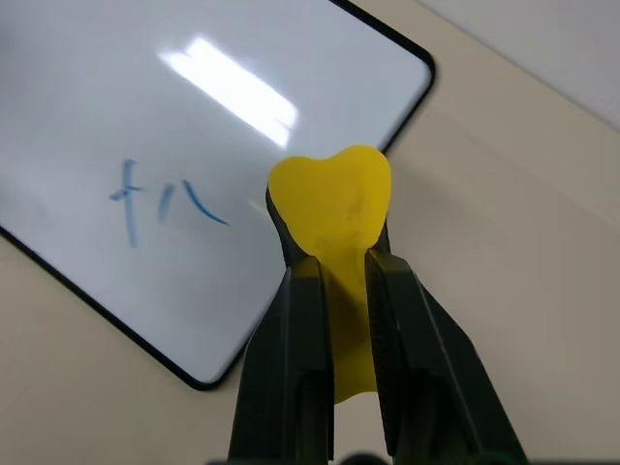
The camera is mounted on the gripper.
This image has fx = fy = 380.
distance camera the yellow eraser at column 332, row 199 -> 4 in
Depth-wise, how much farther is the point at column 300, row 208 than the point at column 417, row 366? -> 2 in
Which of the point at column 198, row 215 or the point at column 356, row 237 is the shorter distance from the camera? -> the point at column 356, row 237
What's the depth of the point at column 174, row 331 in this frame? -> 9 in
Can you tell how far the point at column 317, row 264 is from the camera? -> 4 in
